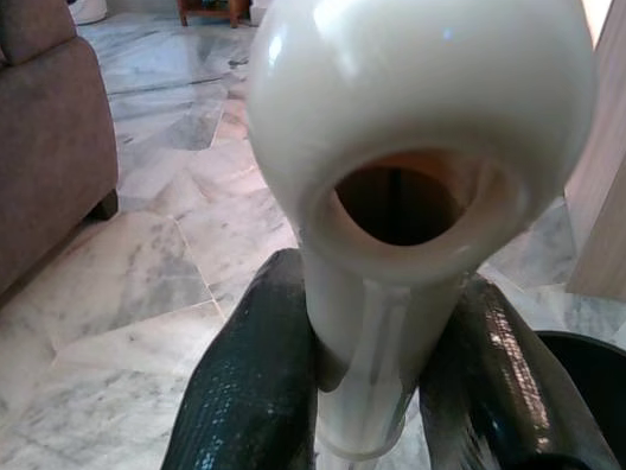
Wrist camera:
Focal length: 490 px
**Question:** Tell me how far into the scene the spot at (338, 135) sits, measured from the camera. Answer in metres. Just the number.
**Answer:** 0.071

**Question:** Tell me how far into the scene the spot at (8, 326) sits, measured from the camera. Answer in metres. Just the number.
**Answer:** 1.022

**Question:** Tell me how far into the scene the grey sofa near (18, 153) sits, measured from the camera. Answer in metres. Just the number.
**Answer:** 0.938

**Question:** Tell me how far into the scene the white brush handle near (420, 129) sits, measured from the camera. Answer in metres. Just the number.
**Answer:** 0.068

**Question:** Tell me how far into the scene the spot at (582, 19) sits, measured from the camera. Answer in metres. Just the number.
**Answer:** 0.069

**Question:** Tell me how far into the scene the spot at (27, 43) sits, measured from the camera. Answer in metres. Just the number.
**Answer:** 0.931

